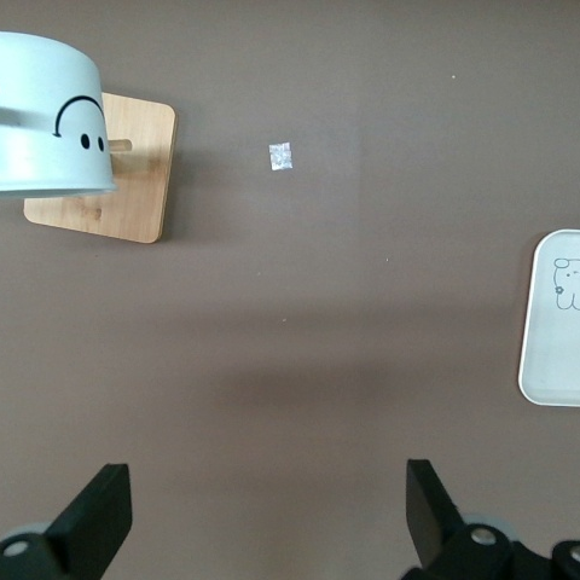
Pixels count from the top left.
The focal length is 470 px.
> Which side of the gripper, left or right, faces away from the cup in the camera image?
right
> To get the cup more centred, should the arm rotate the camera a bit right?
no
